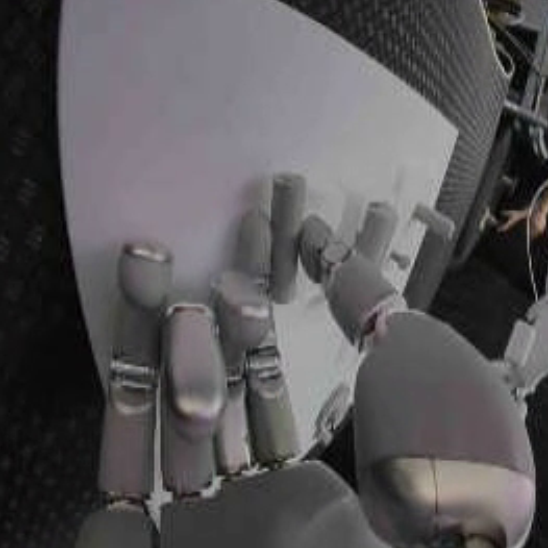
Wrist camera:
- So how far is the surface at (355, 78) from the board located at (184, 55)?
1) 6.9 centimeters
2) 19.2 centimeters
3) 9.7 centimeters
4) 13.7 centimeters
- 3)
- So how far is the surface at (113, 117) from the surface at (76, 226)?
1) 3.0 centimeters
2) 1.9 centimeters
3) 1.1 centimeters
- 1)
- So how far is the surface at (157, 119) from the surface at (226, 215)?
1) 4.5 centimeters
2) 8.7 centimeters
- 1)
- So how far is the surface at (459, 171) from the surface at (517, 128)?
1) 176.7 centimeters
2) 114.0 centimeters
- 2)
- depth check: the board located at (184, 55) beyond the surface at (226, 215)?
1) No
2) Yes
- 1)
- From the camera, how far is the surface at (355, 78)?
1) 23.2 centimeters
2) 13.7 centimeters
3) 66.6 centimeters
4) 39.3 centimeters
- 2)
